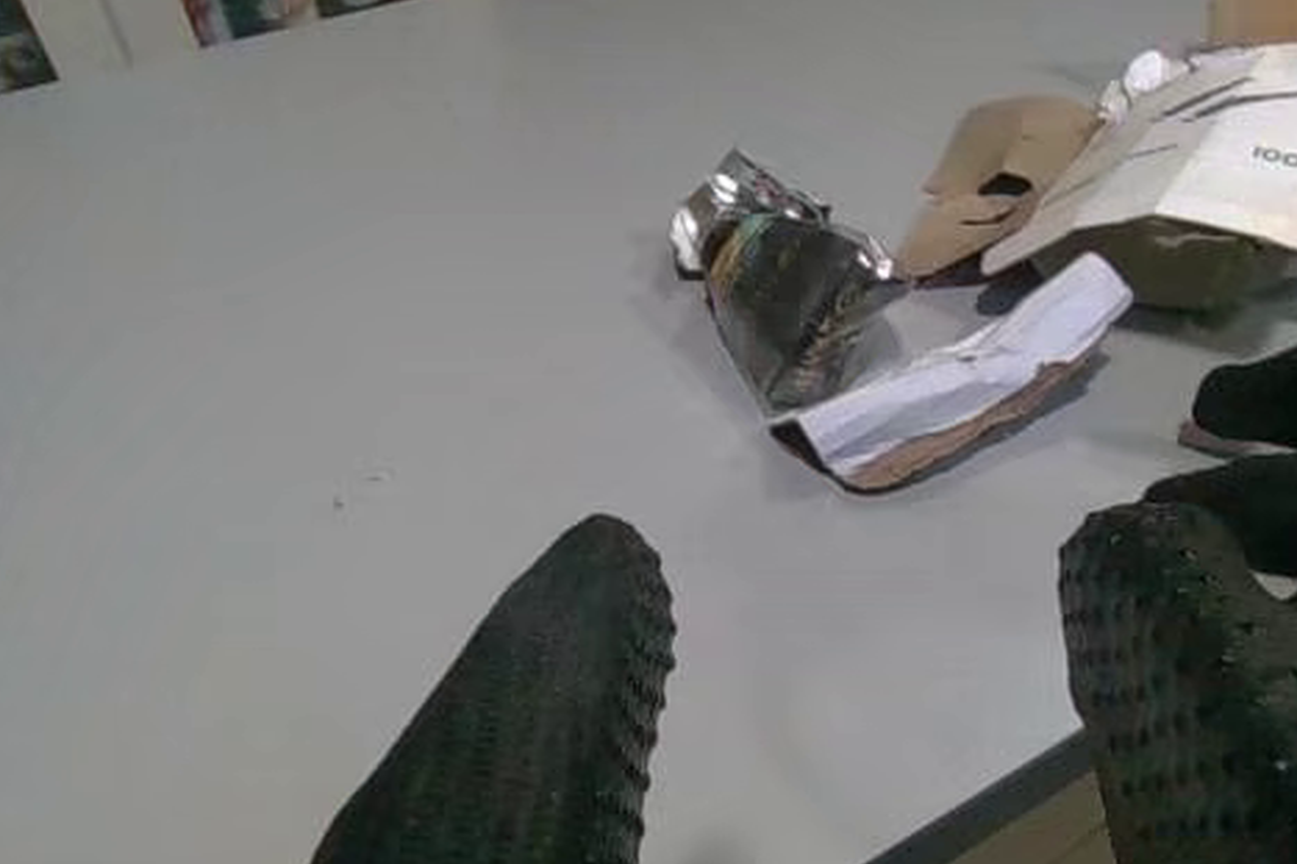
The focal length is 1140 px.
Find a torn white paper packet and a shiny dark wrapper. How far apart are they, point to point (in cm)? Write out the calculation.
Torn white paper packet: at (901, 423), depth ≈ 28.9 cm
Shiny dark wrapper: at (795, 287), depth ≈ 31.5 cm
Gap across the image ≈ 4.7 cm
Depth gap = 31.5 - 28.9 = 2.6 cm
Straight-line distance = sqrt(gap across the image^2 + depth gap^2) = sqrt(4.7^2 + 2.6^2) = 5.4 cm
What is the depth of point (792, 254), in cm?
32.3
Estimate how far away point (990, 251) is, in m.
0.346
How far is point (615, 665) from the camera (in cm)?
7.7
